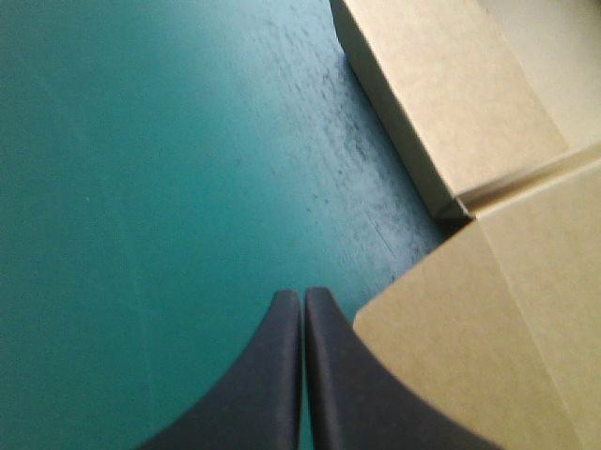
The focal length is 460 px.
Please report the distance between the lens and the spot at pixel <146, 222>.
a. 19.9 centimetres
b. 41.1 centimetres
b
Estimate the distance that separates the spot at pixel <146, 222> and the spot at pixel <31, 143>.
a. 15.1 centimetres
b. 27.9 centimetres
a
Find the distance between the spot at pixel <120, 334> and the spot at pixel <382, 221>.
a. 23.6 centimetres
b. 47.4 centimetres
a
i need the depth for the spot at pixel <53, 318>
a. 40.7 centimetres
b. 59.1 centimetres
a
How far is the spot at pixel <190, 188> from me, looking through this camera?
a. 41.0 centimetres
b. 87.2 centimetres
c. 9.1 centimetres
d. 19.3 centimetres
a
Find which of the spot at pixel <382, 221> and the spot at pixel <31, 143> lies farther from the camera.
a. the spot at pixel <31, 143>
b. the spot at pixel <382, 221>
a
